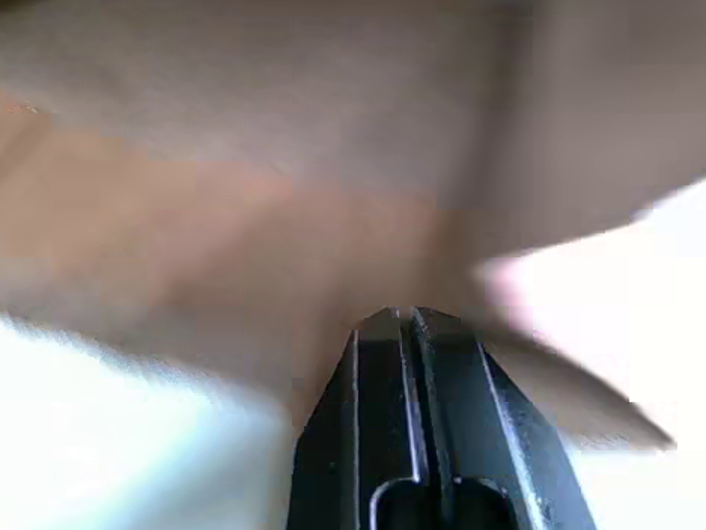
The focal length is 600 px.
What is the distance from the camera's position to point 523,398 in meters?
0.073

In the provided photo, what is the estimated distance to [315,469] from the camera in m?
0.064

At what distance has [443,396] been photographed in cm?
7.0

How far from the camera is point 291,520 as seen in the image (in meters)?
0.062
